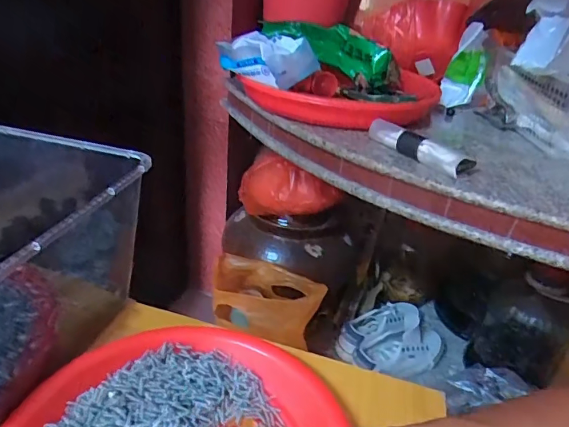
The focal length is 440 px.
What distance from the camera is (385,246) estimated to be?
1.020 meters

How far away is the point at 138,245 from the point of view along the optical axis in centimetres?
114.0

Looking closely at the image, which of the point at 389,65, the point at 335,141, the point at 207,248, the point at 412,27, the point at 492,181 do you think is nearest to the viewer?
the point at 492,181

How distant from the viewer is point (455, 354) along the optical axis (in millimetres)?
1005

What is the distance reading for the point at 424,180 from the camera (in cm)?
54.9

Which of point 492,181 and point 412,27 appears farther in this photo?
point 412,27

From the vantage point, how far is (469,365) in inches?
35.73

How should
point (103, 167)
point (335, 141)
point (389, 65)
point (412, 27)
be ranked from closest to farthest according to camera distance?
point (103, 167) → point (335, 141) → point (389, 65) → point (412, 27)

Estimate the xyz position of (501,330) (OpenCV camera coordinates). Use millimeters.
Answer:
(417, 225, 846)

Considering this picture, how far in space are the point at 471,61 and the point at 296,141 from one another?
40.1cm

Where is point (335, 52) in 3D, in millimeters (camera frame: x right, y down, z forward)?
(88, -281, 770)

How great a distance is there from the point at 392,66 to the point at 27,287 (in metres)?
0.610

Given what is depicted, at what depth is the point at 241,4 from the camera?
2.742 feet

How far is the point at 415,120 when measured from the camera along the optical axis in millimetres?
697

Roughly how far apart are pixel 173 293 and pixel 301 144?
685mm

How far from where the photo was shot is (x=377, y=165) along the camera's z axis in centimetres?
58.5

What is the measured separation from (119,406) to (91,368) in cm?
4.5

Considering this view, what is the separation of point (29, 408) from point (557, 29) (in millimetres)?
755

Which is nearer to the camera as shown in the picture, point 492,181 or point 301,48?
point 492,181

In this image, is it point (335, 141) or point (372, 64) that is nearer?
point (335, 141)

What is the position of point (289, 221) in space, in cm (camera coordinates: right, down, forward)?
(1.0, 1.7, 89.8)

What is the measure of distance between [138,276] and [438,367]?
0.761 meters

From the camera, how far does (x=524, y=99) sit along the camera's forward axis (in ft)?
2.426
